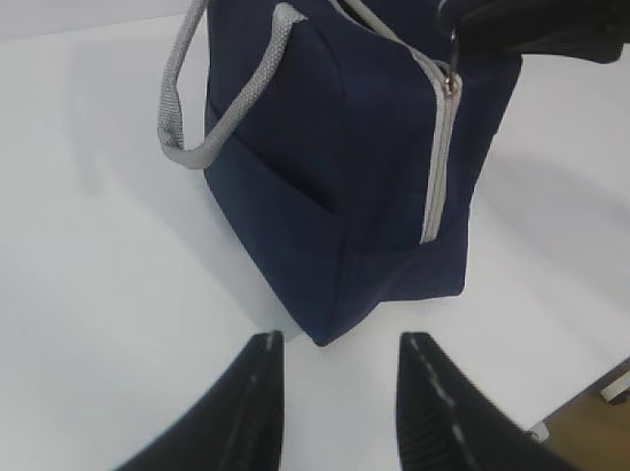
Checking: how far is the surface at (173, 170) from my camera right now? Round it. Don't use digits. Fifty-three centimetres.
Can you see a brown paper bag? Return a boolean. False
Range to the surface at (91, 271)? Round it. Don't use digits. Forty-five centimetres.
How far does the lunch bag at (332, 174) lie from the point of view of this shot? Round it. Don't use digits. Twenty-eight centimetres.
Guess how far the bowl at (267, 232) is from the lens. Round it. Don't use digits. No bowl in view.
